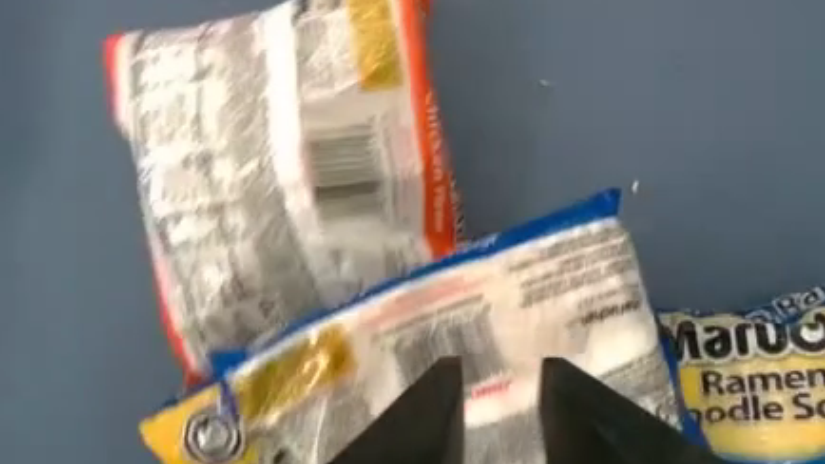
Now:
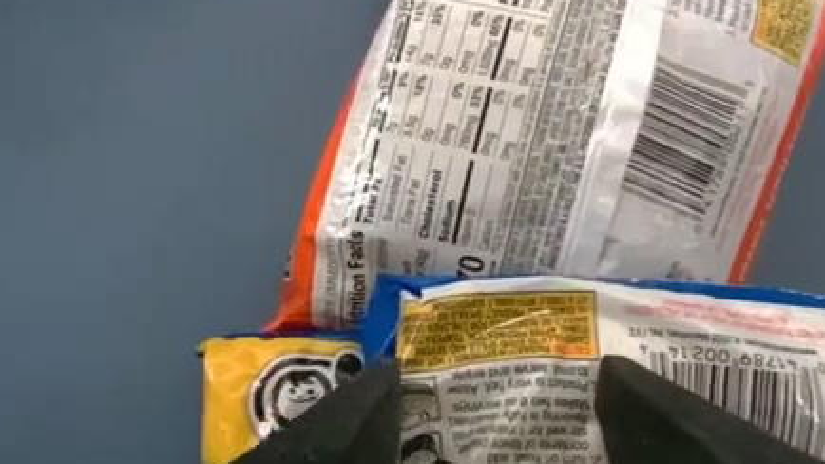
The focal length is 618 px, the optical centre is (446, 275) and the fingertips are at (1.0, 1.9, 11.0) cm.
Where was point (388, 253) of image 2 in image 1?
[217, 323]
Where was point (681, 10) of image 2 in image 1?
[308, 93]
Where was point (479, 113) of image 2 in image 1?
[218, 220]
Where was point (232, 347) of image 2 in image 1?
[157, 422]
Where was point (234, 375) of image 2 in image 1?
[166, 441]
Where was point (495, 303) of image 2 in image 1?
[283, 359]
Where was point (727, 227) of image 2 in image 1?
[405, 208]
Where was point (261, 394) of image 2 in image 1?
[188, 444]
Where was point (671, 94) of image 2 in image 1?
[324, 152]
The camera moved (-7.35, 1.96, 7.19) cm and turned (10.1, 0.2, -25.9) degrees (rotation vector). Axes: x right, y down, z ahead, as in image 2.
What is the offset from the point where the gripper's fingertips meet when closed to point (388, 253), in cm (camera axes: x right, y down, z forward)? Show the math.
In image 1: (217, 323)
Lens distortion: small
Corrected for the turn = (217, 323) rotated by (-10.1, -0.2, 25.9) degrees = (189, 323)
Shift in x = 189 − 388 = -199 px
Pixels from centre = 189 − 446 = -257 px
Depth = (focal length × move right − pixels from centre × move ahead) / shift = (618 × (-7.35) − (-257) × 7.19) / (-199) = (-4542.3 − (-1847.83)) / (-199) = -2694.47 / (-199) = 13.5 cm
Right of the camera = (x − centre x) × depth / focal length = (388 − 446) × 13.5 / 618 = -1.3 cm
Down from the camera = (y − centre y) × depth / focal length = (253 − 275) × 13.5 / 618 = -0.5 cm
Offset = (right, down, depth) − fingertips = (-1.3, -0.5, 13.5) − (1.0, 1.9, 11.0) = (-2.3, -2.4, 2.5) cm
Is that point where the fingertips would close? no
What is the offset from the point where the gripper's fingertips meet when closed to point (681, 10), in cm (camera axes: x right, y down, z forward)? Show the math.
In image 1: (308, 93)
Lens distortion: small
Corrected for the turn = (308, 93) rotated by (-10.1, -0.2, 25.9) degrees = (378, 163)
Shift in x = 378 − 681 = -303 px
Pixels from centre = 378 − 446 = -68 px
Depth = (focal length × move right − pixels from centre × move ahead) / shift = (618 × (-7.35) − (-68) × 7.19) / (-303) = (-4542.3 − (-488.92)) / (-303) = -4053.38 / (-303) = 13.4 cm
Right of the camera = (x − centre x) × depth / focal length = (681 − 446) × 13.4 / 618 = 5.1 cm
Down from the camera = (y − centre y) × depth / focal length = (10 − 275) × 13.4 / 618 = -5.7 cm
Offset = (right, down, depth) − fingertips = (5.1, -5.7, 13.4) − (1.0, 1.9, 11.0) = (4.1, -7.6, 2.4) cm
Is that point where the fingertips would close? no
